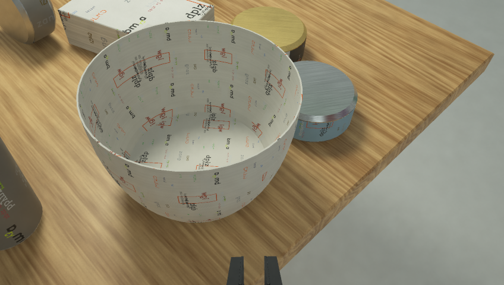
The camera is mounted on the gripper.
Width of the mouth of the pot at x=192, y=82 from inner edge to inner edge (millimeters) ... 154
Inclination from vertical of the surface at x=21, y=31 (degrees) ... 0
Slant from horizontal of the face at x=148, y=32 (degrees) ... 89
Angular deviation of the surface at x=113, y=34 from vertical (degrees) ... 0
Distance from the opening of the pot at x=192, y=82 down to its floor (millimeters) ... 89
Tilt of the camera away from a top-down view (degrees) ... 41
